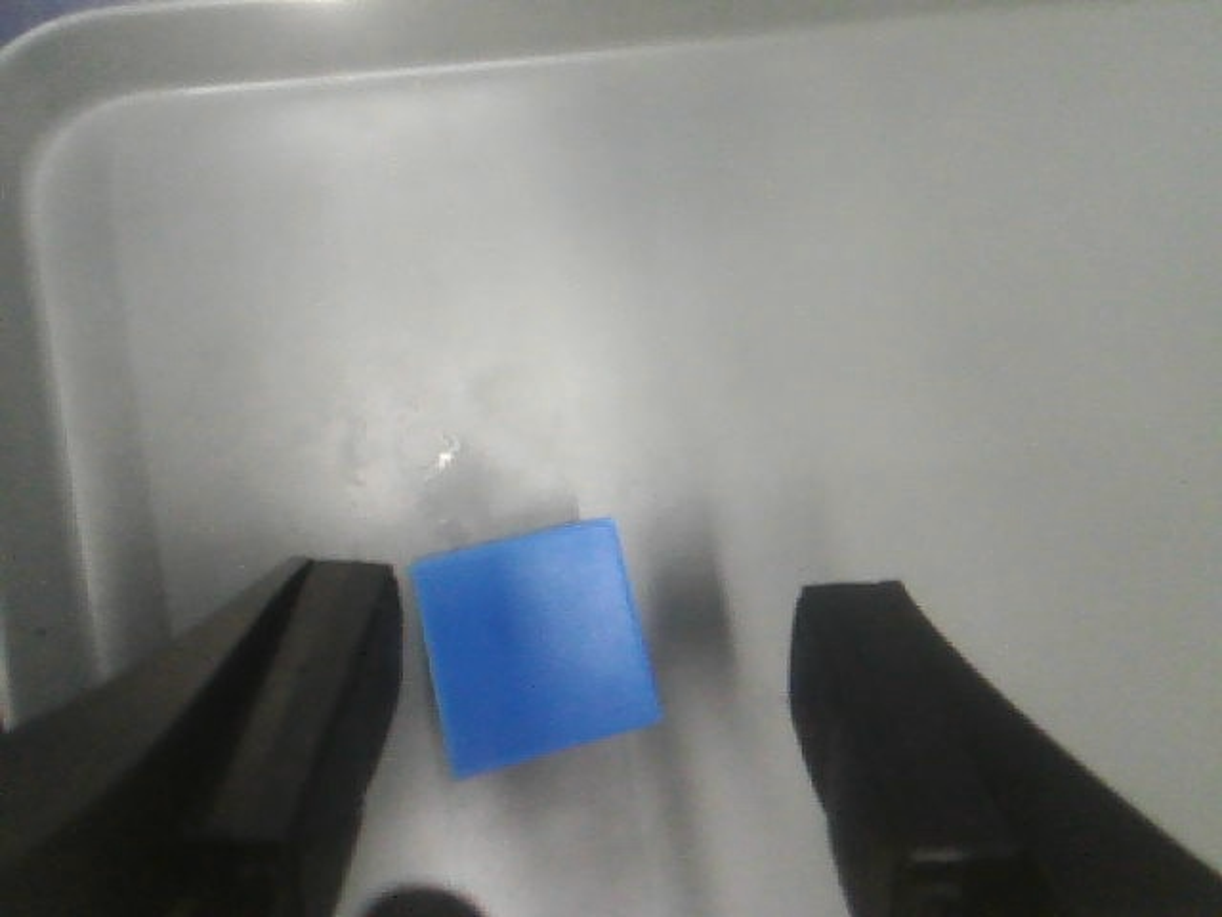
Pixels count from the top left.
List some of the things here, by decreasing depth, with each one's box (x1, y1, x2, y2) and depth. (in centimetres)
gray plastic tray: [0, 0, 1222, 917], 20.5 cm
blue cube: [411, 520, 661, 778], 15.6 cm

